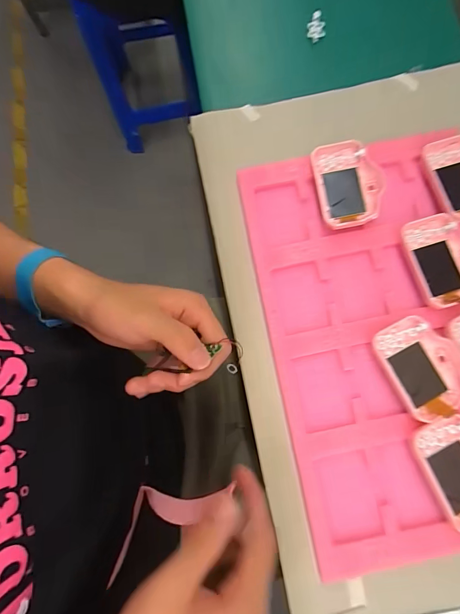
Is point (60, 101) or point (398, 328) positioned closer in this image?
point (398, 328)

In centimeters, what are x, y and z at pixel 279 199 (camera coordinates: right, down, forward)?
(5.2, -10.5, 36.0)

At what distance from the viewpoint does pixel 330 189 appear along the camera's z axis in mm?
348

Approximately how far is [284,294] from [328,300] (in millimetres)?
41

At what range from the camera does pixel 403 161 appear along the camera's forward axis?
350mm

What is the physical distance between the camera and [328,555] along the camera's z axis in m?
0.266

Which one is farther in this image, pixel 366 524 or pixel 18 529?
pixel 366 524

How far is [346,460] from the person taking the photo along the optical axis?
0.287m

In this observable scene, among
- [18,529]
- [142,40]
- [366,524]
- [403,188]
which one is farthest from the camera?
[142,40]

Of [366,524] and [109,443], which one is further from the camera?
[109,443]

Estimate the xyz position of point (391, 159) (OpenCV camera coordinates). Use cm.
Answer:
(16.4, -14.7, 35.3)

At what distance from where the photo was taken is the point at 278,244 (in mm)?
346

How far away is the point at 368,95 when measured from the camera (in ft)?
1.253

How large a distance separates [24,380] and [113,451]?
0.570 ft

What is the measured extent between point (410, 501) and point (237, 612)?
6.25 inches

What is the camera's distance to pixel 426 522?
266 millimetres

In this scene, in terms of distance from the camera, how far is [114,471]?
39.4cm

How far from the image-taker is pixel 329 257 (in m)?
0.338

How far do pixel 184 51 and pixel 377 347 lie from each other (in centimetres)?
124.1

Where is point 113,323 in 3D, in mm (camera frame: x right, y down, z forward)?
(-86, 13, 290)

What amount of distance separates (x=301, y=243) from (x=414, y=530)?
261 millimetres

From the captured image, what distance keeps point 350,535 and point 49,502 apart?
0.945 feet

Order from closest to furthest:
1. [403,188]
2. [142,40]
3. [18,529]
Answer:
[18,529] → [403,188] → [142,40]
